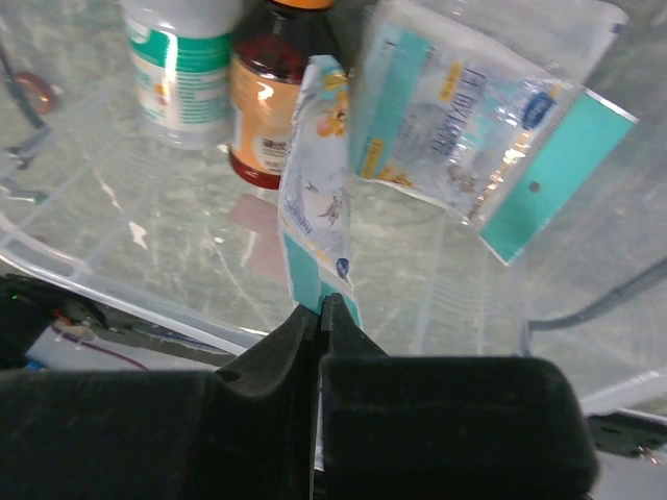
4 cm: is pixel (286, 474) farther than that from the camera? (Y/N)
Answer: Y.
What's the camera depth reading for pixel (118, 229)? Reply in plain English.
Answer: Estimated at 35.2 cm.
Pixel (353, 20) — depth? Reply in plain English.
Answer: Around 17.1 cm.
